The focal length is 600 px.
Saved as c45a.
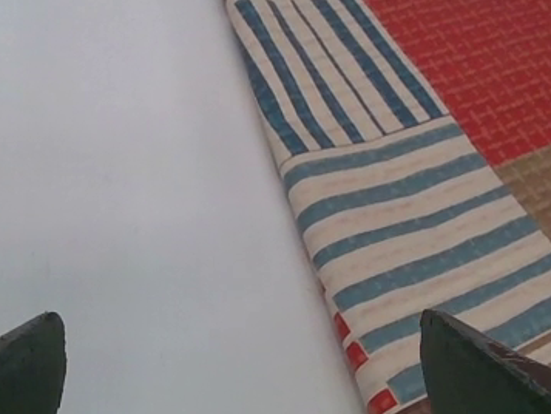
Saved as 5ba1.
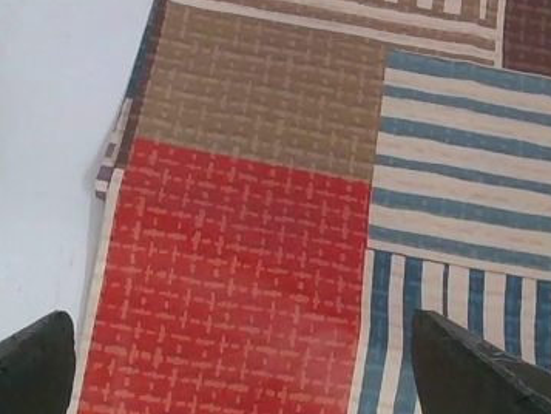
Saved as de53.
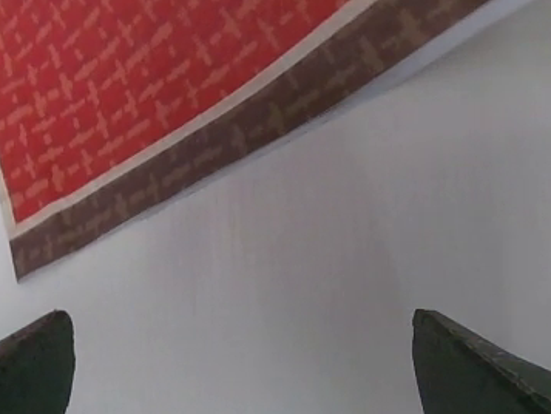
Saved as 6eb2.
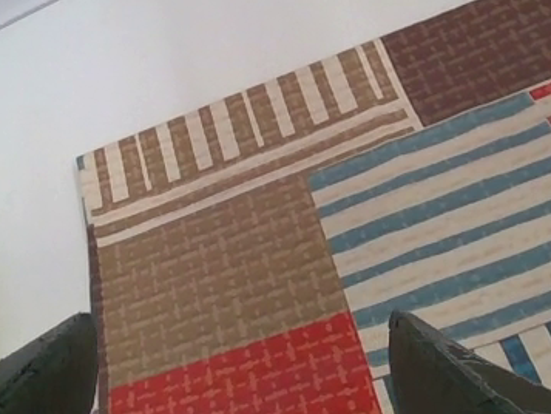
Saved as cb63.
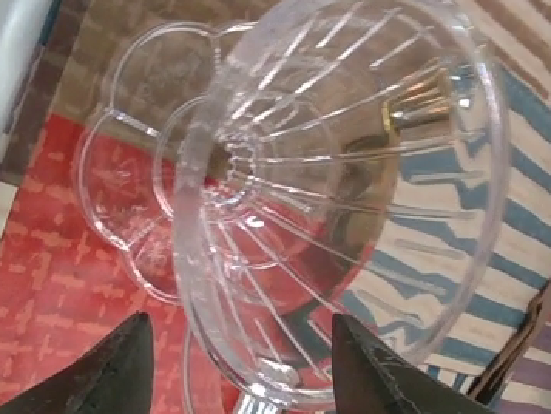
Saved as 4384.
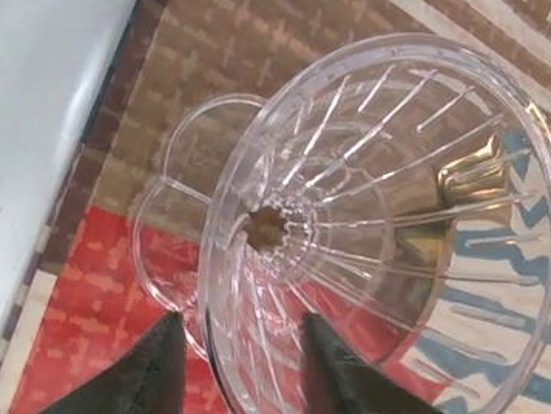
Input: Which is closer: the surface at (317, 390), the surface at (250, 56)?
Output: The surface at (317, 390)
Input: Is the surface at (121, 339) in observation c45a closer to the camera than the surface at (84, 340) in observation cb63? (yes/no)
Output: No
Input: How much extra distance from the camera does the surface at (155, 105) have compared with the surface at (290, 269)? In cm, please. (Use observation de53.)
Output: 3.5 cm
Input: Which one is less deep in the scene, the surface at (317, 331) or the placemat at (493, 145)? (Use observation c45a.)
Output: The surface at (317, 331)
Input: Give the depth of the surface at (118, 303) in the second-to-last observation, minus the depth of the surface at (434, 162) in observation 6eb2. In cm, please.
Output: -18.5 cm
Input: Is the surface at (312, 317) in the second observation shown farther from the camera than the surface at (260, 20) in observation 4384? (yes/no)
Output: Yes
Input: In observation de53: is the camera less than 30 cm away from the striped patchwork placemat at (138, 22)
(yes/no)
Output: Yes
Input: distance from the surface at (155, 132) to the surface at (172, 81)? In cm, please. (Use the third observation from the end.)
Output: 5.4 cm
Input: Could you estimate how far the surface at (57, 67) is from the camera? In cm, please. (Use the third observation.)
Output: 24.4 cm
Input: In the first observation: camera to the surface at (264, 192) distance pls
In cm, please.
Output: 34.6 cm
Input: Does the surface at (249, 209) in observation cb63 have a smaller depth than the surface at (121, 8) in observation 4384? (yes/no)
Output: No
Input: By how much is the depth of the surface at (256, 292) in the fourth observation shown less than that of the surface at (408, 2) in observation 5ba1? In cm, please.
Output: 7.7 cm
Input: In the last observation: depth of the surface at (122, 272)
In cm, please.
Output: 19.2 cm
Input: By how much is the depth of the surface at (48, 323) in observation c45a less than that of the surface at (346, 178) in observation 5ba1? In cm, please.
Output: 26.4 cm
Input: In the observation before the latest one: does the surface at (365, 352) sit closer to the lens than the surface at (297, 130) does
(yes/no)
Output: Yes
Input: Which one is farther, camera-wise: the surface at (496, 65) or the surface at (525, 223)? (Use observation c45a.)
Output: The surface at (496, 65)
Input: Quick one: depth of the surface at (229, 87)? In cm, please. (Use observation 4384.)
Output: 20.4 cm
